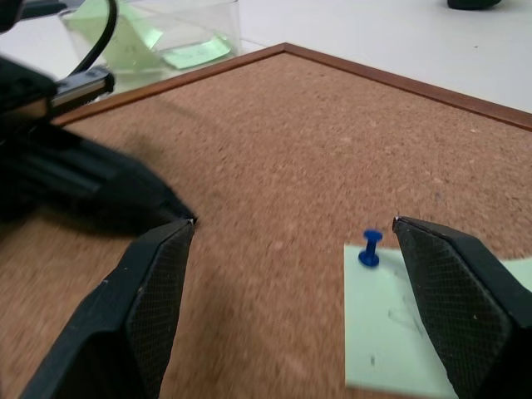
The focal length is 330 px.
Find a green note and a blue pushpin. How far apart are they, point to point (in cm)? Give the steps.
Green note: at (398, 332), depth ≈ 10.1 cm
Blue pushpin: at (370, 248), depth ≈ 11.7 cm
Offset across the image ≈ 2.4 cm
Depth offset = 11.7 - 10.1 = 1.6 cm
Distance = √(offset across the image² + depth offset²) = √(2.4² + 1.6²) = 2.9 cm
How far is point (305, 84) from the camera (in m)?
0.25
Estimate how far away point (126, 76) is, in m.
0.29
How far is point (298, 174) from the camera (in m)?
0.17
